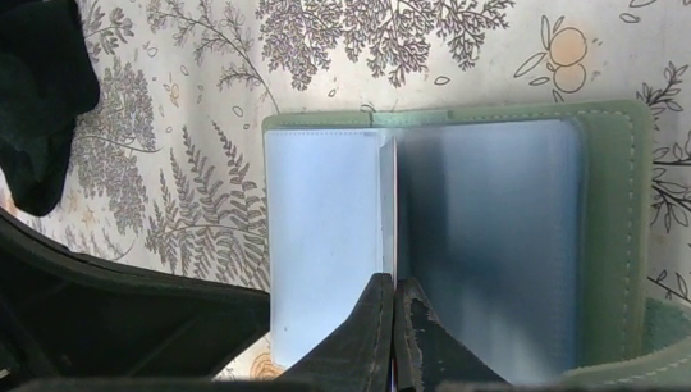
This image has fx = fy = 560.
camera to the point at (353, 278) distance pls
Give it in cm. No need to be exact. 20 cm.
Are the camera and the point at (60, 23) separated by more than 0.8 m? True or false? False.
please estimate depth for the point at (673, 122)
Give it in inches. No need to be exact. 5 in.
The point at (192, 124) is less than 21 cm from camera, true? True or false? False.
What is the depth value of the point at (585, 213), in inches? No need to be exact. 5 in.
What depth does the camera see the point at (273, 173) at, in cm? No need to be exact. 22 cm.
